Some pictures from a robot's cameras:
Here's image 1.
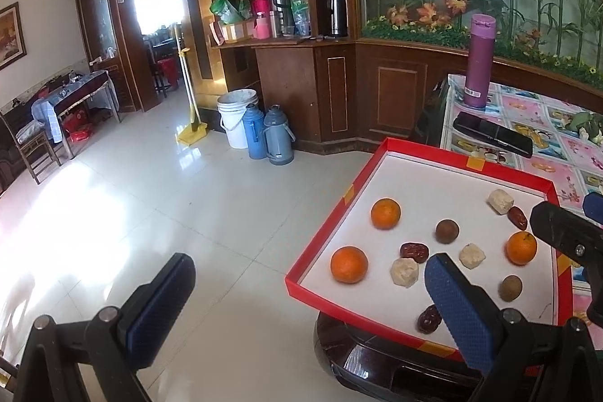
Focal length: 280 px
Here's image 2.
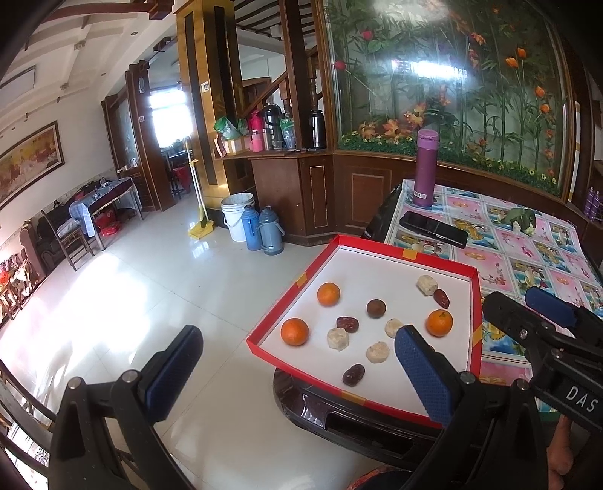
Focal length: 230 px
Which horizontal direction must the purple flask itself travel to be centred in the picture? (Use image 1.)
Left
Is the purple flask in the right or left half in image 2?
Right
